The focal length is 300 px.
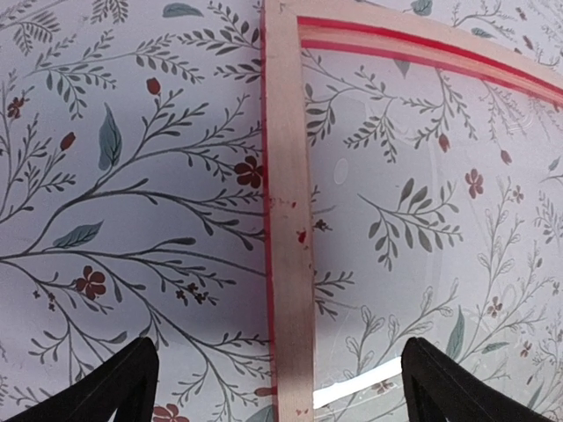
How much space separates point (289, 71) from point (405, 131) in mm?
68

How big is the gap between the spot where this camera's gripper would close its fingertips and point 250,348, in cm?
3.5

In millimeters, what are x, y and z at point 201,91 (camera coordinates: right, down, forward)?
(-36, -54, 130)

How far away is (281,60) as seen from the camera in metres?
0.12

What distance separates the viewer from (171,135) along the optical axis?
4.98 inches

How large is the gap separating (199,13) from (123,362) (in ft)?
0.53

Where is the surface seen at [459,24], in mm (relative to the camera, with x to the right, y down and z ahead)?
(130, -131, 161)

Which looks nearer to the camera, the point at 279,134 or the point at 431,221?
the point at 279,134

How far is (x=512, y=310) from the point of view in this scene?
149 mm

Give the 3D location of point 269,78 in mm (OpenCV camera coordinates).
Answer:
(-4, -55, 122)

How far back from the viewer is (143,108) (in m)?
0.12

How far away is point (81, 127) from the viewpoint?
0.393ft

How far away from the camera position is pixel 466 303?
0.469 ft

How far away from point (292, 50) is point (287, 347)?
0.425 ft

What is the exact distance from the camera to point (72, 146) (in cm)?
11.9

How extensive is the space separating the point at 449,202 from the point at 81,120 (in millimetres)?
194

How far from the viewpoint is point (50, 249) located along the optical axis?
0.372 ft

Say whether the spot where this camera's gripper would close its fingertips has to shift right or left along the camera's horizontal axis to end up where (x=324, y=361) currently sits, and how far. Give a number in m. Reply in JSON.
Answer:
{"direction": "right", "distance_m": 0.021}

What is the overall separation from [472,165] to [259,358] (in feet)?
0.51

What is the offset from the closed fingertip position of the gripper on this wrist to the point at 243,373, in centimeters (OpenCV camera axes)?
(-1.7, 2.5, 2.9)

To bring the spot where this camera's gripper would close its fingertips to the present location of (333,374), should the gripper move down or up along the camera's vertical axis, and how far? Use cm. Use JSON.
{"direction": "down", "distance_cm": 3.0}

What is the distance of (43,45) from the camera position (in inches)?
4.65

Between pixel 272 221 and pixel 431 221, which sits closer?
pixel 272 221
